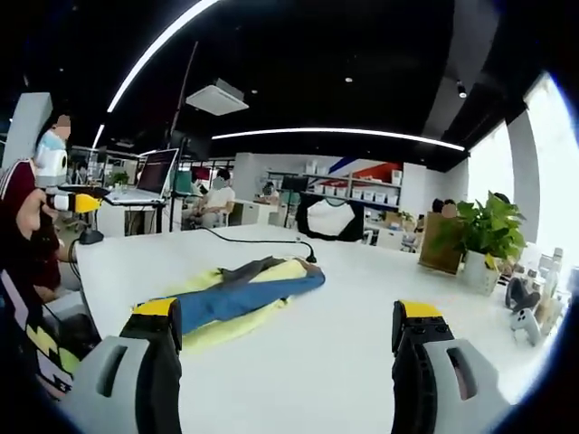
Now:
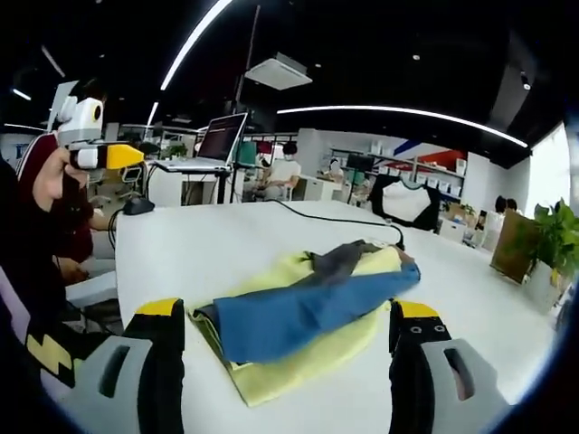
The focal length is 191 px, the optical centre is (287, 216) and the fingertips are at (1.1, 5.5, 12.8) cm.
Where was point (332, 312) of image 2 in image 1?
[227, 307]
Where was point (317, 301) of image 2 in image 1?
[216, 300]
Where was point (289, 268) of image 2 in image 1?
[205, 279]
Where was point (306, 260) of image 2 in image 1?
[219, 274]
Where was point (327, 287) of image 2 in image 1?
[227, 291]
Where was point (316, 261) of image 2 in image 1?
[224, 274]
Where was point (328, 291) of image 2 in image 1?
[227, 293]
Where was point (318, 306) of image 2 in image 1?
[217, 303]
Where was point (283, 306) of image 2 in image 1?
[192, 302]
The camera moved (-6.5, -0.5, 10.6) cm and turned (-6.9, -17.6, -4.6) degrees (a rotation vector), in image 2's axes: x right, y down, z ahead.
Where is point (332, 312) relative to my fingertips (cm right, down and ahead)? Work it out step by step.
In image 1: (227, 307)
Lens distortion: too large to triangulate
Estimated depth ≈ 18.6 cm
Right of the camera ≈ 4.9 cm
Down from the camera ≈ 10.5 cm
Offset = (right, down, depth) − fingertips = (4.9, 10.5, 18.6) − (1.1, 5.5, 12.8) = (3.8, 5.0, 5.8) cm
Between the fingers? no
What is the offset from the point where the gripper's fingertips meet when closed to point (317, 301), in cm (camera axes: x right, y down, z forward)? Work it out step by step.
In image 1: (216, 300)
Lens distortion: too large to triangulate
Estimated depth ≈ 20.1 cm
Right of the camera ≈ 3.4 cm
Down from the camera ≈ 9.7 cm
Offset = (right, down, depth) − fingertips = (3.4, 9.7, 20.1) − (1.1, 5.5, 12.8) = (2.3, 4.2, 7.3) cm
Between the fingers? no
